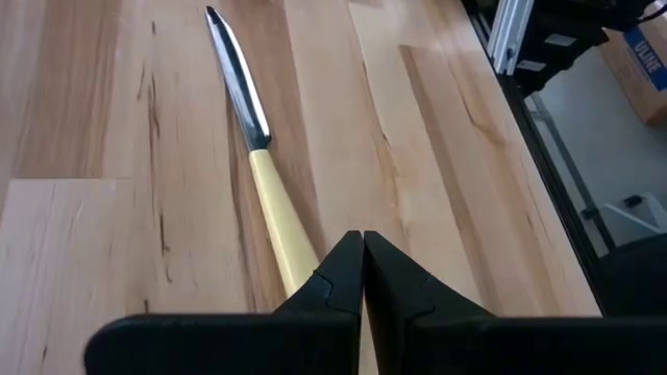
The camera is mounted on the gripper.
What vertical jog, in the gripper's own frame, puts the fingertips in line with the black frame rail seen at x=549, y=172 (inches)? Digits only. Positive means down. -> 0.8
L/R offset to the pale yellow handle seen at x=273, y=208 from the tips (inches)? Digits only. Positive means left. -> 1.6
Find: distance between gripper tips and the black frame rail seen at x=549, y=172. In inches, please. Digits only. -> 8.7
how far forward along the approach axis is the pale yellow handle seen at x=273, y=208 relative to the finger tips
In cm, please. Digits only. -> 5.3
